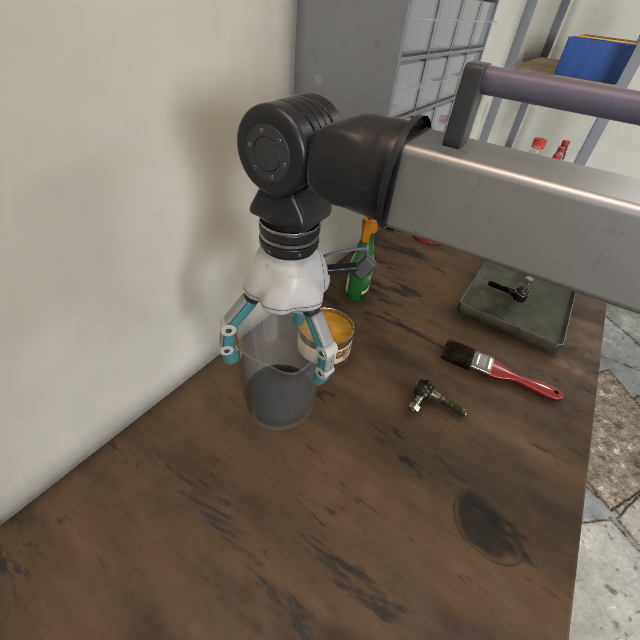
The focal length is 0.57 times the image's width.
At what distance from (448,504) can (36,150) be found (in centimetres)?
62.6

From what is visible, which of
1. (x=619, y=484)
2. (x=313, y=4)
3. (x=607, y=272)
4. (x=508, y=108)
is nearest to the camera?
(x=607, y=272)

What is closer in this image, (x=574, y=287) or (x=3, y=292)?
(x=574, y=287)

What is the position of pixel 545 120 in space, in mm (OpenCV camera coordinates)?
(1582, -1400, 2638)

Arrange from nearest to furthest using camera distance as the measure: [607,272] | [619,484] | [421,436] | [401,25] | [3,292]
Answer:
[607,272], [3,292], [401,25], [421,436], [619,484]

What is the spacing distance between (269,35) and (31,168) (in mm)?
339

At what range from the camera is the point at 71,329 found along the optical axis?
1.415 ft

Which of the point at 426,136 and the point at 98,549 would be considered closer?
the point at 426,136

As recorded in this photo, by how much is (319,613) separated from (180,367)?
0.398 metres

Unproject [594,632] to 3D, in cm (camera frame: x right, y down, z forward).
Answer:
(84.6, 96.4, 115.9)

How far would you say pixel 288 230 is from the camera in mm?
342

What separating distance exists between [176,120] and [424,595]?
2.050 ft

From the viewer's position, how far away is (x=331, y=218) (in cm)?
85.2

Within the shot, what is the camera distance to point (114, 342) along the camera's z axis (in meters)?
0.491

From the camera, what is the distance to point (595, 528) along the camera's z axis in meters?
1.398

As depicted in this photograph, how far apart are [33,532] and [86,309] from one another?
0.283 m

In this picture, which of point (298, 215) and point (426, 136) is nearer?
point (426, 136)

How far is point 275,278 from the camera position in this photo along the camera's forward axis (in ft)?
1.209

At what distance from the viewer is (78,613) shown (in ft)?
1.329

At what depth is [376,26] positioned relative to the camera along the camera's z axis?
1.514 ft

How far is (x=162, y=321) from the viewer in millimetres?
547

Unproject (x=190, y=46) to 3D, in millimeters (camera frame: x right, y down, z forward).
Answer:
(-140, -295, 405)

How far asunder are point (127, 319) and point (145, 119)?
24.1cm
